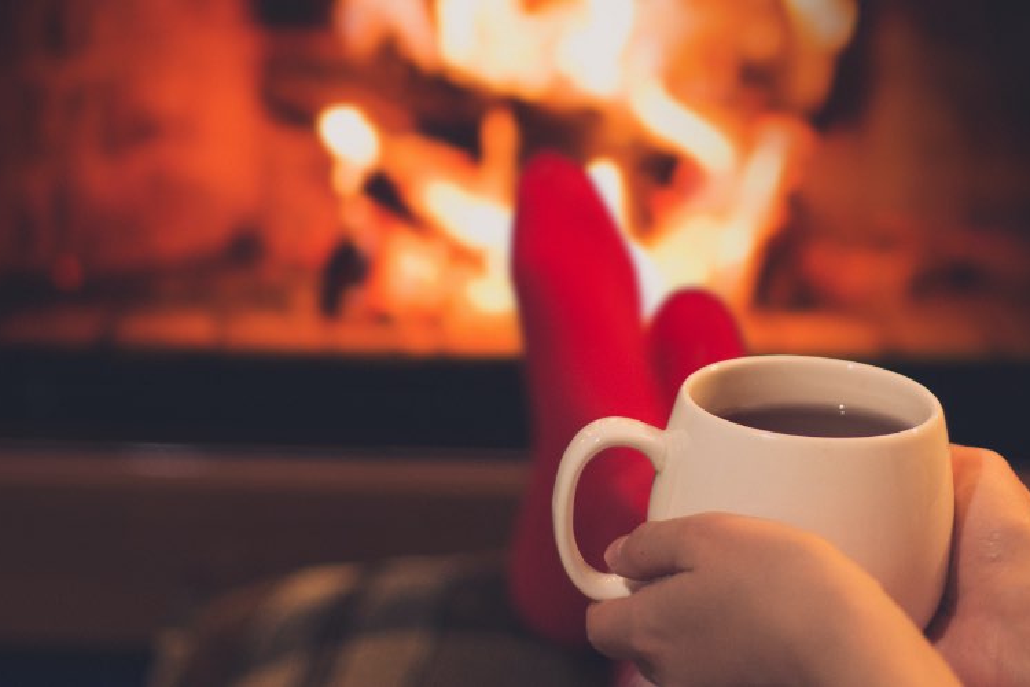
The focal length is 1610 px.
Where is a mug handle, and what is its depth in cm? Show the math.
Pixel: (571, 482)
Opposite edges: (573, 584), (615, 419)
Apparent size = √((615 − 573)² + (584 − 419)²) = 170 px
Actual size ≈ 5.3 cm
Depth = focal length × actual size / apparent size = 1610 × 5.3 / 170 = 50.2 cm
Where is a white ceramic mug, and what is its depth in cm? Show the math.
Pixel: (793, 470)
Opposite edges: (569, 452), (952, 482)
Apparent size = √((952 − 569)² + (482 − 452)²) = 384 px
Actual size ≈ 11.7 cm
Depth = focal length × actual size / apparent size = 1610 × 11.7 / 384 = 49.1 cm
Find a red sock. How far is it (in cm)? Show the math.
Pixel: (573, 384)
Opposite edges: (573, 164), (573, 643)
Apparent size = 643 − 164 = 479 px
Actual size ≈ 25.6 cm
Depth = focal length × actual size / apparent size = 1610 × 25.6 / 479 = 86.0 cm
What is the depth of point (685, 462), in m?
0.493
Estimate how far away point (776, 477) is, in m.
0.474
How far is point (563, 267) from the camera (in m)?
0.884
